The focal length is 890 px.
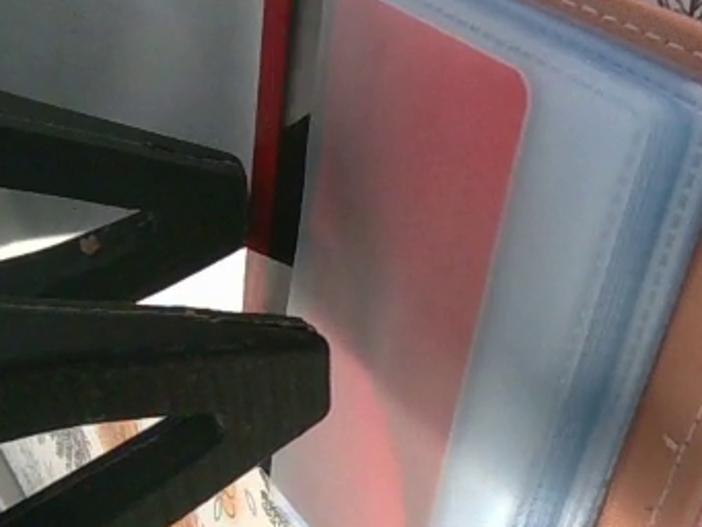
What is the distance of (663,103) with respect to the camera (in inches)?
3.17

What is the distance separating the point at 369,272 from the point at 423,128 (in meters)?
0.023

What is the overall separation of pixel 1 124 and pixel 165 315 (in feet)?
0.127

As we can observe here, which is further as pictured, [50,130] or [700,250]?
[50,130]

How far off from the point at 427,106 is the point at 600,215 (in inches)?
1.11

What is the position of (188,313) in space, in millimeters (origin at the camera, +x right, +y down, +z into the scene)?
(-19, 6, 108)

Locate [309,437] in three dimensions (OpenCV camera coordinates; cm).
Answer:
(-0.6, 2.8, 14.3)

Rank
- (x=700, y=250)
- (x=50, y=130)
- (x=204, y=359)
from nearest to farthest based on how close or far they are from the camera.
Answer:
(x=700, y=250), (x=204, y=359), (x=50, y=130)

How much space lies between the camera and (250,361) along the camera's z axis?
110 millimetres

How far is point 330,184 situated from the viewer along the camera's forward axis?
126mm

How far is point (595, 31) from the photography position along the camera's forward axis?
0.092m

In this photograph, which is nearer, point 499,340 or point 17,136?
point 499,340

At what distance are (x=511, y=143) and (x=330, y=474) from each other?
68 mm

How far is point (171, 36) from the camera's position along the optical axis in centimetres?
14.9

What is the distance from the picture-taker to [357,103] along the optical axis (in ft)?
0.386

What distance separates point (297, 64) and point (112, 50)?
44 millimetres

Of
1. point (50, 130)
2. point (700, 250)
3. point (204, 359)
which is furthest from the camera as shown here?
point (50, 130)

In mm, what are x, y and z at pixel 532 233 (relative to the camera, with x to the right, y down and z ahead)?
(20, -3, 95)

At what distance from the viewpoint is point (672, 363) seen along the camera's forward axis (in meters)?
0.089

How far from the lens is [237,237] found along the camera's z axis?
5.72 inches

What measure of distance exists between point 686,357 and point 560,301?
0.048 feet

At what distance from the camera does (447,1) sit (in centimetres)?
10.3

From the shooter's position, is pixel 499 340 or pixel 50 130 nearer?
pixel 499 340
